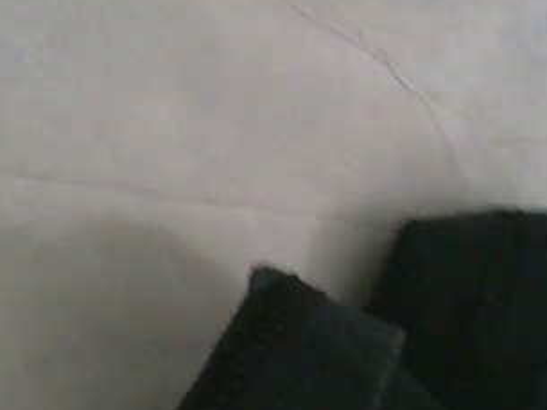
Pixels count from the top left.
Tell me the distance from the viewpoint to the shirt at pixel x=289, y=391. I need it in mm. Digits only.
86
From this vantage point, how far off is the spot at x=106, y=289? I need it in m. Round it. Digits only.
0.14
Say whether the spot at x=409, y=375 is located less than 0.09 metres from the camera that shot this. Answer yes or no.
No.
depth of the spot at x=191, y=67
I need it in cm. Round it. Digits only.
15
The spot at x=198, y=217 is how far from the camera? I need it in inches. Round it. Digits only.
6
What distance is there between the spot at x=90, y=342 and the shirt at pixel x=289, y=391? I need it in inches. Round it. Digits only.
3
